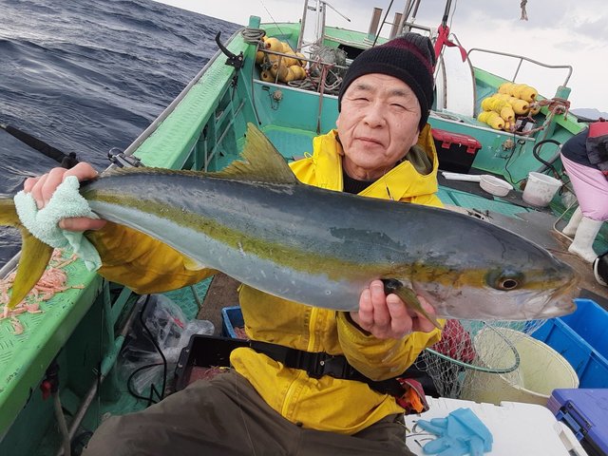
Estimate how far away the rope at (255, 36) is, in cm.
490.0
